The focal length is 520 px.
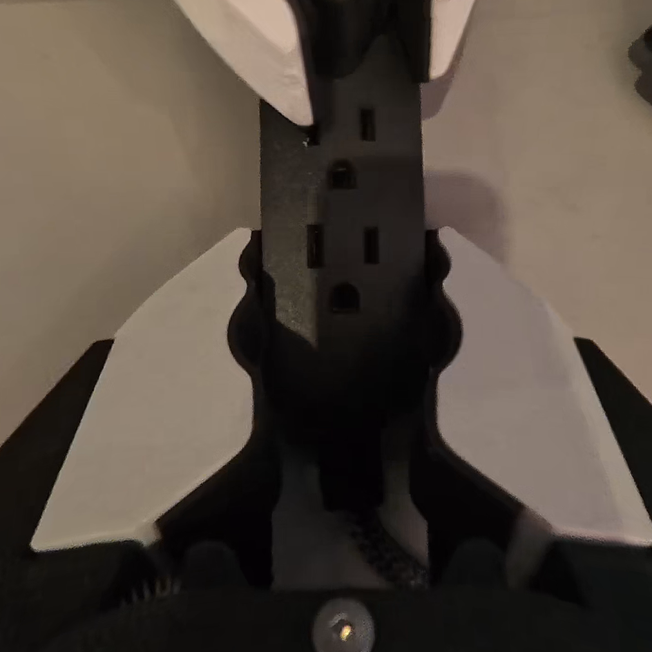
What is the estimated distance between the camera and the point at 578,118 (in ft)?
0.469

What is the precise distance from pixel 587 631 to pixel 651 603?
1.1 centimetres

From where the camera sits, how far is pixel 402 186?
11.9cm

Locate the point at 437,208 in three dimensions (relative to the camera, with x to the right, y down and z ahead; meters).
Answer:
(0.032, -0.035, 0.144)

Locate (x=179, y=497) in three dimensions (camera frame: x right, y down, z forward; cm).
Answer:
(-1.8, 2.1, 7.1)

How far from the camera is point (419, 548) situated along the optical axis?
14.1 cm

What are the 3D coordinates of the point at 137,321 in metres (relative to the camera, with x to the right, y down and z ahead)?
(-0.035, -0.002, 0.100)

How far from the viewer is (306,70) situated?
9.4 centimetres

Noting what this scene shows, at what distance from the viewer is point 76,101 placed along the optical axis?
15.1 cm

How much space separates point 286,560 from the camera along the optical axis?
0.466 feet

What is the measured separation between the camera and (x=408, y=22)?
99 mm

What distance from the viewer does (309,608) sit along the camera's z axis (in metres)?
0.056

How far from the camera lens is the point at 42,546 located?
2.63 inches
